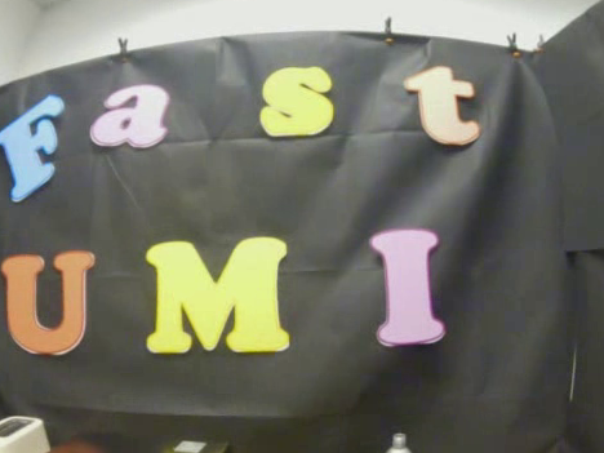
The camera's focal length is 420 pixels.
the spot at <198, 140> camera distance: 111.0 cm
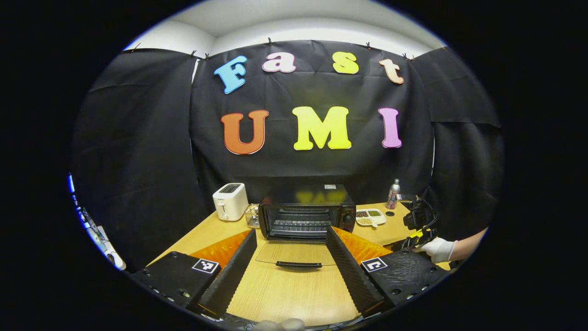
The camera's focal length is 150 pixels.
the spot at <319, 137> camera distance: 78.3 cm
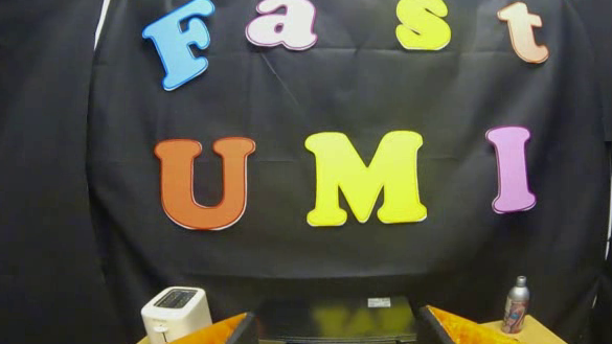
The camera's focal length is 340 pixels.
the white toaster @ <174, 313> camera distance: 63.1 cm
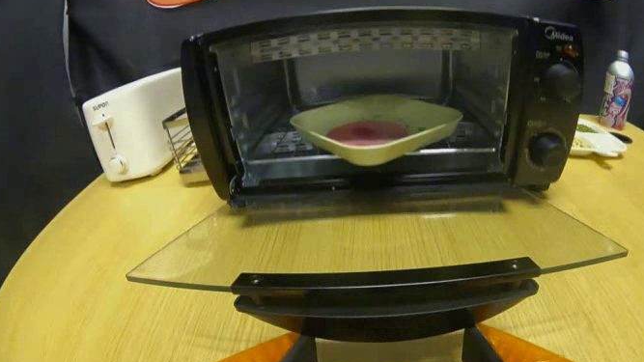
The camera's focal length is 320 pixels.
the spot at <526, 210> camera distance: 22.6 cm
